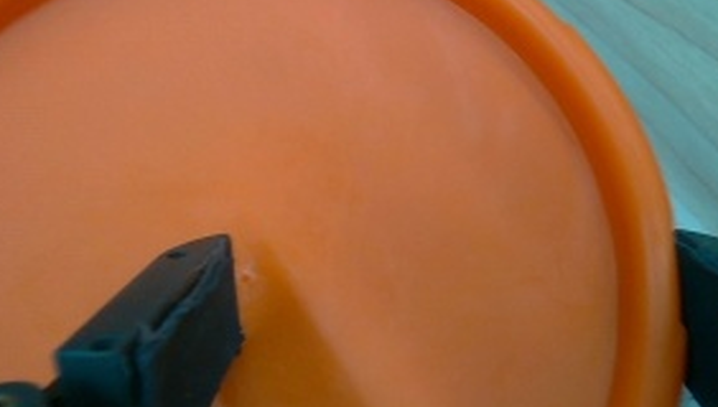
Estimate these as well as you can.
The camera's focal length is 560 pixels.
**Camera distance of the spot at [123, 319]? Answer in inches.**
2.6 inches

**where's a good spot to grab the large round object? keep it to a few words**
pinch it by the raised rim

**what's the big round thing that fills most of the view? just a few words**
an orange plate or shallow dish

**1.7 inches: is the orange plate near [370, 212] farther than that from the camera?**
yep

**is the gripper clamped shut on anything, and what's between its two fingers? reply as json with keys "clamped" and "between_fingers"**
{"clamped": false, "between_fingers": "part of the orange plate, including its rim"}

**Which sits further from the lens, the spot at [660, 11] or the spot at [467, 286]?**
the spot at [660, 11]

